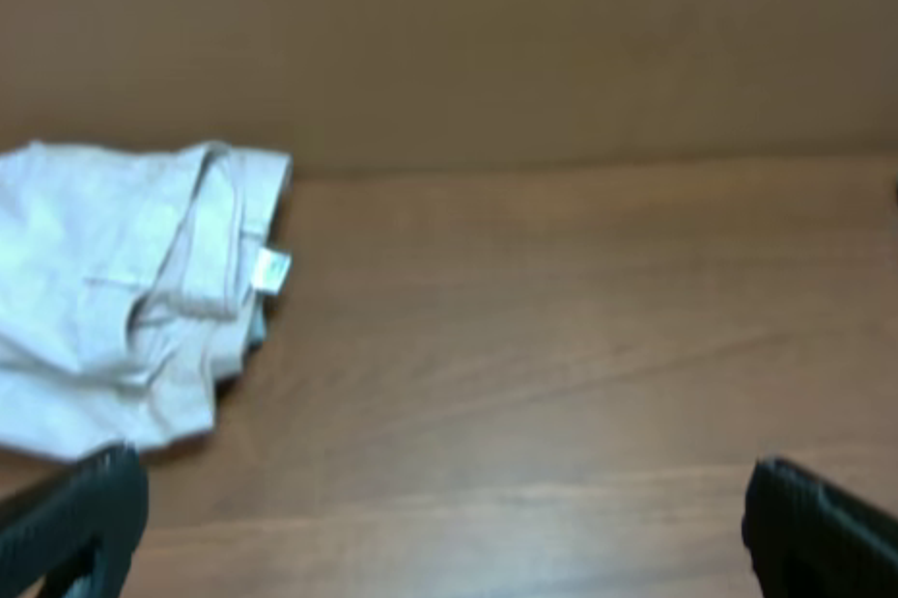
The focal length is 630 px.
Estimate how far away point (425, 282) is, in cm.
62.9
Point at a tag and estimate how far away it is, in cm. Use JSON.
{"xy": [269, 272], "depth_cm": 54.8}
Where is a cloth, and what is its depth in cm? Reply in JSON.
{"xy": [64, 330], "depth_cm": 45.9}
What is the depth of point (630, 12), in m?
0.60
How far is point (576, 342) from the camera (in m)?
0.59
